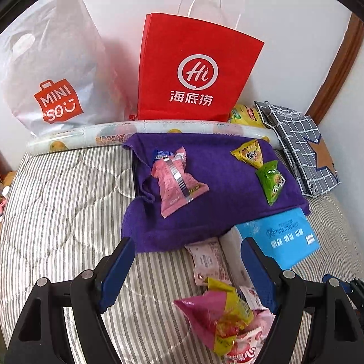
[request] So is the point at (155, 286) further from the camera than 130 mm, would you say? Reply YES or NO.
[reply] YES.
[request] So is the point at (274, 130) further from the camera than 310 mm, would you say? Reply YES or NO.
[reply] YES.
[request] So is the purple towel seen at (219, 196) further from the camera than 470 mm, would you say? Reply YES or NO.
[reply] NO.
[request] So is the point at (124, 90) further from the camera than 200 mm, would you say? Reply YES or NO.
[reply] YES.
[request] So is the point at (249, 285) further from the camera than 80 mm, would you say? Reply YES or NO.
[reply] YES.
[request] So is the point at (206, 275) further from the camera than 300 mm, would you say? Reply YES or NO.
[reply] NO.
